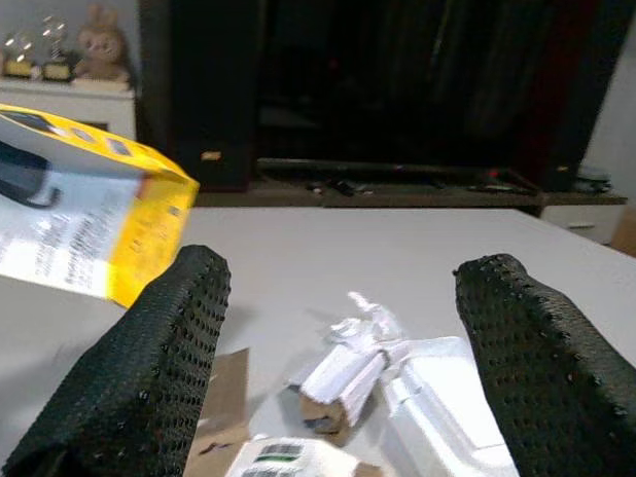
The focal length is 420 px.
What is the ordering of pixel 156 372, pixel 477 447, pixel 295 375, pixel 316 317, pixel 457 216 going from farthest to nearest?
pixel 457 216, pixel 316 317, pixel 295 375, pixel 477 447, pixel 156 372

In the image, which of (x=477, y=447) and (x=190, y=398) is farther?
(x=477, y=447)

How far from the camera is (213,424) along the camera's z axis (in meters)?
0.283

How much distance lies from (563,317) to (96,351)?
0.247ft

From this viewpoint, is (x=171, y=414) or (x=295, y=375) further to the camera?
(x=295, y=375)

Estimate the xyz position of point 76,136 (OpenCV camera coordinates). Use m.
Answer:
(-0.140, -0.059, 0.239)

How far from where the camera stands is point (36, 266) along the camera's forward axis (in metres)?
0.226

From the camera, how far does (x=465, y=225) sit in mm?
853

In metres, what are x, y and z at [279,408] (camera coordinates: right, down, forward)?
(-0.030, 0.133, 0.326)

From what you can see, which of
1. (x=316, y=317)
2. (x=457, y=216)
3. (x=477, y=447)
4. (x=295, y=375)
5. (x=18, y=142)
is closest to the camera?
(x=18, y=142)

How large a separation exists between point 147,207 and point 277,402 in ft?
0.593

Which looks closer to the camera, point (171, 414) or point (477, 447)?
point (171, 414)

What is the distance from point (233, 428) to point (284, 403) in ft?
0.165

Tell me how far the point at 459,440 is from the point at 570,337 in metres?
0.249

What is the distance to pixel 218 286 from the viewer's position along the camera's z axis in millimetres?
96

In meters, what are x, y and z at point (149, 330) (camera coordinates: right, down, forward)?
(-0.026, 0.015, 0.065)

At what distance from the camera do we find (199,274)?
0.278 feet

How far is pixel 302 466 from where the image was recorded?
22.3 cm

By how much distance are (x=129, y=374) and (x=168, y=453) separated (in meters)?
0.018

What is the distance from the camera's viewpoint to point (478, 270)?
0.091 meters

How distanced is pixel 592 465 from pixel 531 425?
13 mm

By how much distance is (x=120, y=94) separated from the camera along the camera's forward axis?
994mm

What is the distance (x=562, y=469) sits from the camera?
0.066m
